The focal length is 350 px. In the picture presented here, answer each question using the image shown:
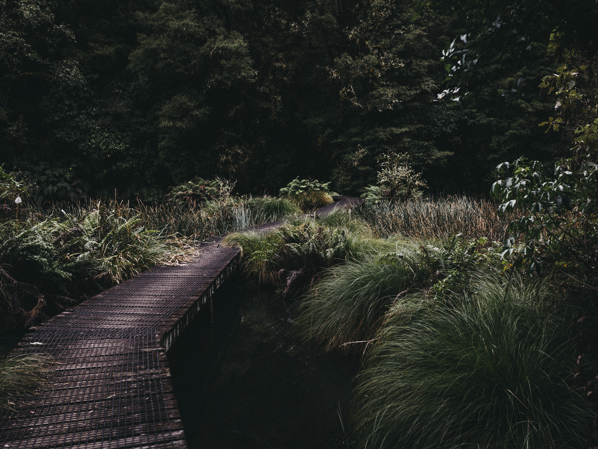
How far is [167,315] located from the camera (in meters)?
2.65

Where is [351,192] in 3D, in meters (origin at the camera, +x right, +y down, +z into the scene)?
(2.02, -1.19, 13.28)

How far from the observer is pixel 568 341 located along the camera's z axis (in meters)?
1.75

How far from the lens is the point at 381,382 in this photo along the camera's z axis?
6.50ft

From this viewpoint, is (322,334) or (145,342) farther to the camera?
(322,334)

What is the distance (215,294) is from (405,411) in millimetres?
3441

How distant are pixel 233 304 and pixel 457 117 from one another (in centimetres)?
1373

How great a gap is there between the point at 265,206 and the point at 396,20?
10.6 meters

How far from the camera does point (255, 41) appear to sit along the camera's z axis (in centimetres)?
1268

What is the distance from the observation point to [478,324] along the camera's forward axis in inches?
77.3

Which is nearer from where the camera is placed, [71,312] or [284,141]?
[71,312]

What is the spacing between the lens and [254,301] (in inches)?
177

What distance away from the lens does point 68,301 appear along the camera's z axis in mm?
3063

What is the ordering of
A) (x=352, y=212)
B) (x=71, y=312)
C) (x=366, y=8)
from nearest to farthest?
1. (x=71, y=312)
2. (x=352, y=212)
3. (x=366, y=8)

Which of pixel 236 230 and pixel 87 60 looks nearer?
pixel 236 230

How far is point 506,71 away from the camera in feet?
3.69

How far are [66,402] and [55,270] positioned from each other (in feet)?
5.58

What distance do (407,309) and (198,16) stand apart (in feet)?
41.7

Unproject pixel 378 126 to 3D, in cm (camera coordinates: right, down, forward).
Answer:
(310, -377, 1346)

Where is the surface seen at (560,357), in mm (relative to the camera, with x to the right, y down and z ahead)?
(1324, 671, 1733)

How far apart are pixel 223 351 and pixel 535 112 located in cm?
1584

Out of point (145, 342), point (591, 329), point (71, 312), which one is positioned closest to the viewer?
point (591, 329)

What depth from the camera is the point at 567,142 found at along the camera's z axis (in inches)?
490
